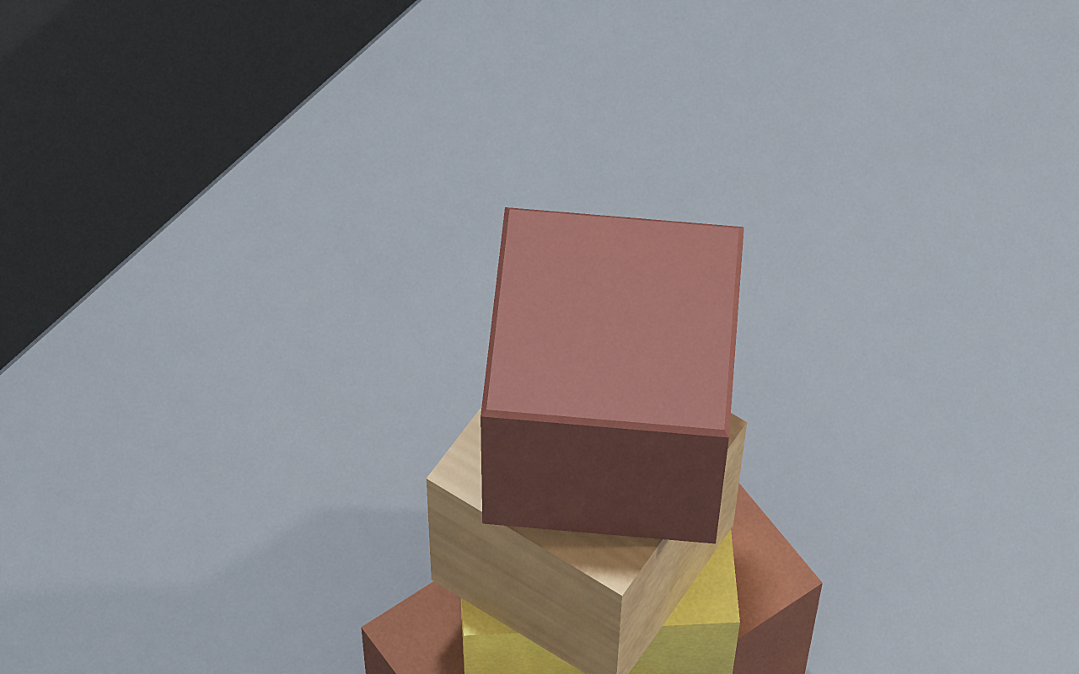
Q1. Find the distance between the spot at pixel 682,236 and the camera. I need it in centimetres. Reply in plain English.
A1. Its depth is about 54.7 centimeters.

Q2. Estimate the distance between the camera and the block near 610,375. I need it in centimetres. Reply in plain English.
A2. 53.3 centimeters from the camera.

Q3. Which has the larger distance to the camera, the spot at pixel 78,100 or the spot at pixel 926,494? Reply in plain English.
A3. The spot at pixel 78,100, it's more distant.

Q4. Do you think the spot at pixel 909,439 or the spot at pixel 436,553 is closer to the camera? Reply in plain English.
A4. The spot at pixel 436,553 is closer to the camera.

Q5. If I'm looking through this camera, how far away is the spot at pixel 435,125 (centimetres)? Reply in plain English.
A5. Looks like 74.6 centimeters.

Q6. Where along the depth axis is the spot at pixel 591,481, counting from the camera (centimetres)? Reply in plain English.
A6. The spot at pixel 591,481 sits about 54.7 centimeters away.

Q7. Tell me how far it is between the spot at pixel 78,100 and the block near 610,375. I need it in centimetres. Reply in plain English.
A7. They're about 39.4 centimeters apart.

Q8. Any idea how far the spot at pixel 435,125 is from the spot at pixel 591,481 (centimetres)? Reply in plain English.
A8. Approximately 21.5 centimeters.

